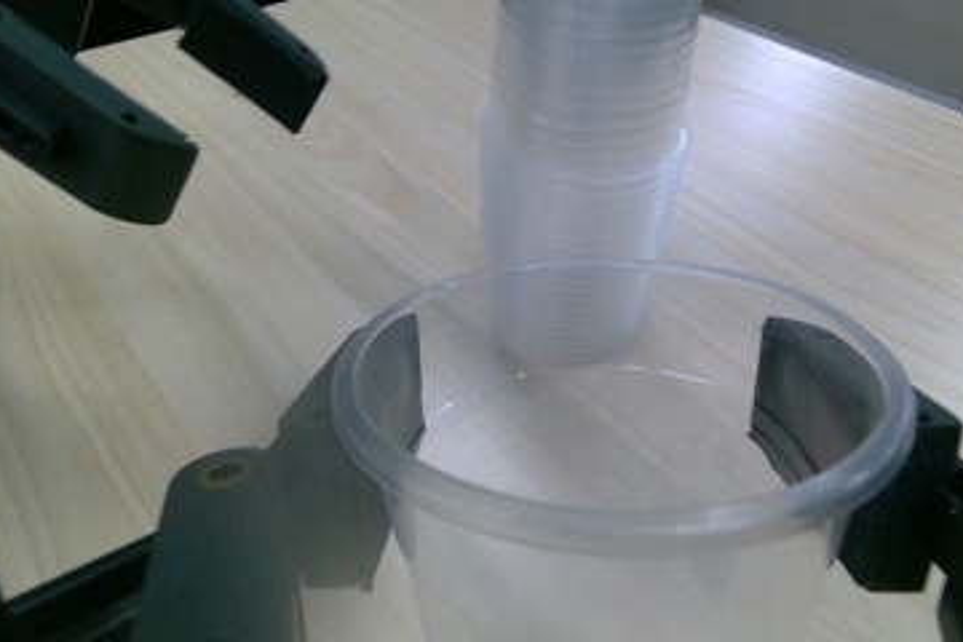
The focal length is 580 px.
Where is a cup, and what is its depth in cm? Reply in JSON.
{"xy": [712, 488], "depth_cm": 18.5}
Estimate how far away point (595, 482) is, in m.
0.187
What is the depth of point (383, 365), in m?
0.099
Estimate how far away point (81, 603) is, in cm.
6.2
